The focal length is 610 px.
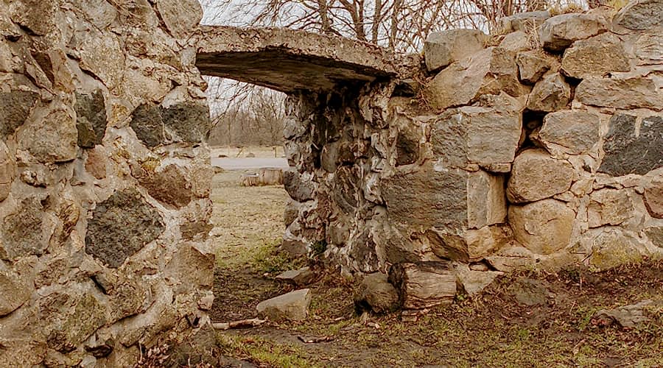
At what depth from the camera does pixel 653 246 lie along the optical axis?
12.2ft

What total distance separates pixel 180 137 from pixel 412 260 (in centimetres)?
189

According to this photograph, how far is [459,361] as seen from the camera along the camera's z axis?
117 inches

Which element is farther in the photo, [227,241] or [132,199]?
[227,241]

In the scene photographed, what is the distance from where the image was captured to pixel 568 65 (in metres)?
3.56

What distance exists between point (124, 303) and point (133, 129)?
0.67 meters

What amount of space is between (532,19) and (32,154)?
2997mm

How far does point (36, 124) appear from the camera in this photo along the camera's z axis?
74.1 inches

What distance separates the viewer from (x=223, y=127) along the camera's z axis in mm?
9812

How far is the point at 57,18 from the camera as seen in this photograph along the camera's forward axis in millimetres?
2023

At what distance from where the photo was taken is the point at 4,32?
175cm

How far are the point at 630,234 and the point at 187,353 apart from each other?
2.73 meters

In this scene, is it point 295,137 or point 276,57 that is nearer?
point 276,57

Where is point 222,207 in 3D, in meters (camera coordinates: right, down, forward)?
(-1.60, 0.35, 8.88)

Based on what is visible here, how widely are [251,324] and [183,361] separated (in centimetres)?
124

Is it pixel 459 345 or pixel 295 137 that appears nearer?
pixel 459 345

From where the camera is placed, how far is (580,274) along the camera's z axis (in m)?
3.59

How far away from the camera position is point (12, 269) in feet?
5.93

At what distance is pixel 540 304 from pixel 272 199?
689 cm

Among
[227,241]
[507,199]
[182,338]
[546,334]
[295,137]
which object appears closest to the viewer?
[182,338]

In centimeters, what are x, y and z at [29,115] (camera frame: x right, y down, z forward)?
(-92, -21, 186)

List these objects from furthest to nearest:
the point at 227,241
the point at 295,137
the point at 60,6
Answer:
the point at 227,241 > the point at 295,137 > the point at 60,6

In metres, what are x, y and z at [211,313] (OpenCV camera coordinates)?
(-0.81, 0.87, 4.07)
